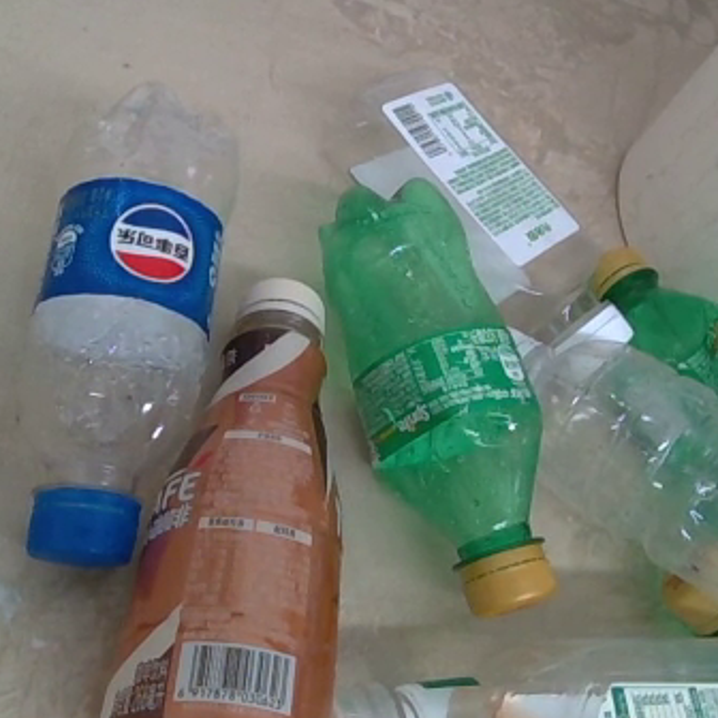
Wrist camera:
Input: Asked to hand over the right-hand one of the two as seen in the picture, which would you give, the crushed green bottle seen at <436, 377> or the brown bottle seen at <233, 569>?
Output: the crushed green bottle
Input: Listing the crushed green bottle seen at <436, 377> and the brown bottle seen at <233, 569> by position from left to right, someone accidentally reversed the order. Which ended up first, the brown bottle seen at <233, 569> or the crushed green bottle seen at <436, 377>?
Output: the crushed green bottle
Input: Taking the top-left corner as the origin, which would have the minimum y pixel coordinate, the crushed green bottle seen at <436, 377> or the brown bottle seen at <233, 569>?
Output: the crushed green bottle
